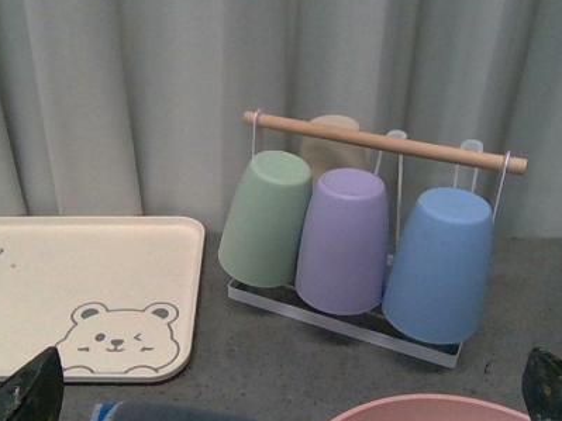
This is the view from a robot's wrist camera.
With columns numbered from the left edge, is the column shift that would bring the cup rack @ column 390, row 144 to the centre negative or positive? negative
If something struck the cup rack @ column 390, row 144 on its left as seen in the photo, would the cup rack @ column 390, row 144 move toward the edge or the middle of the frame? the edge
